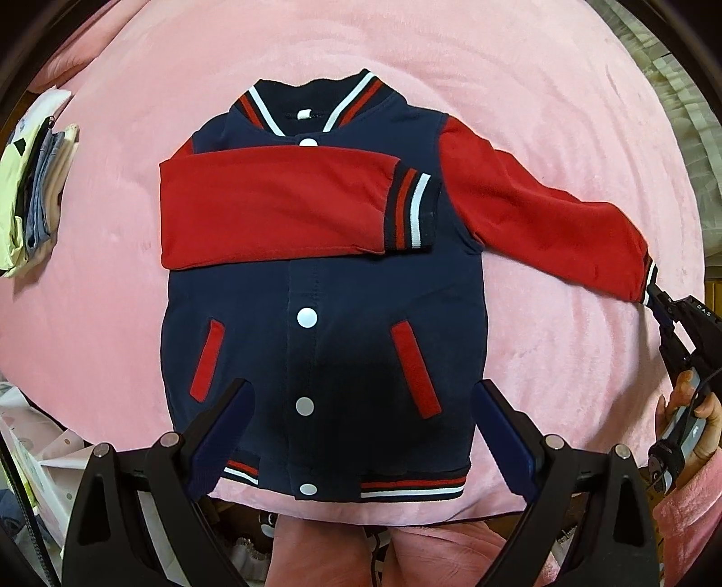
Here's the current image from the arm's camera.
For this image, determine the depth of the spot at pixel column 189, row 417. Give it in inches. ~9.3 in
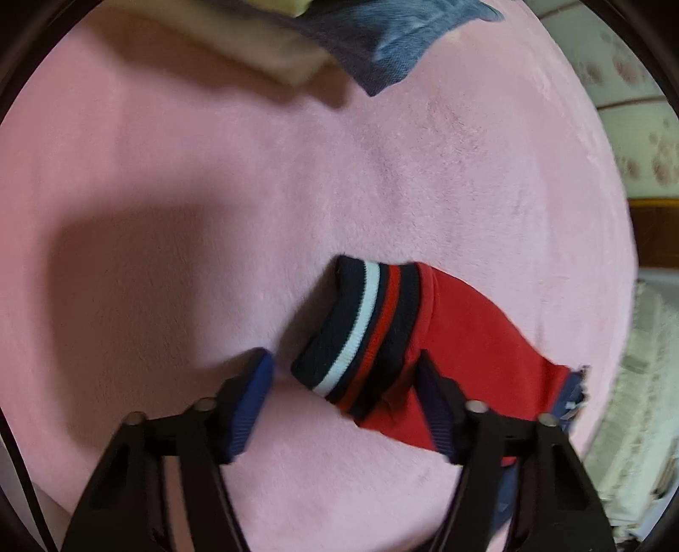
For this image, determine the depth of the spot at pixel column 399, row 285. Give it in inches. ~4.8 in
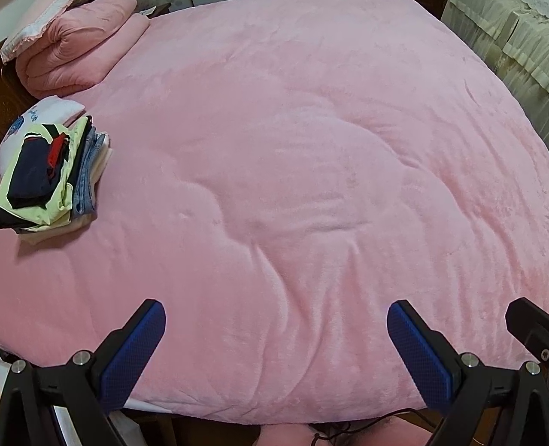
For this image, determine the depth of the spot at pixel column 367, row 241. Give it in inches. ~15.9 in
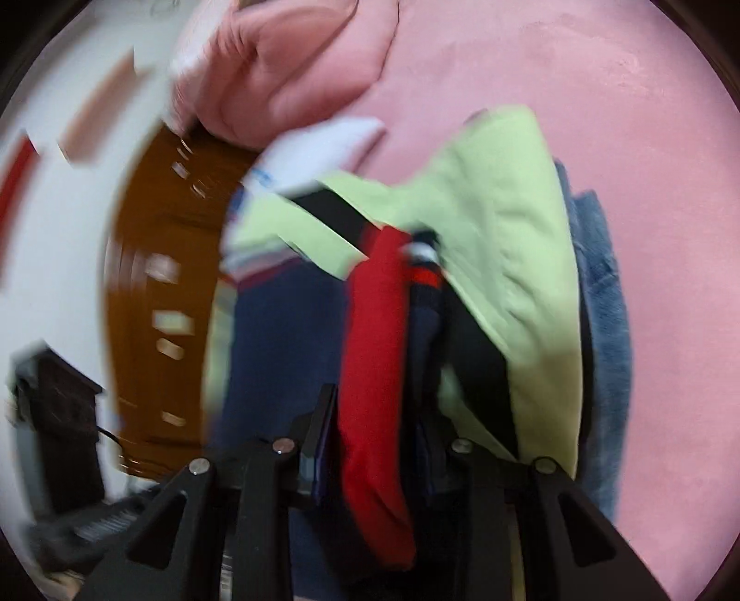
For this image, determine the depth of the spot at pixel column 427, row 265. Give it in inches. ~5.1 in
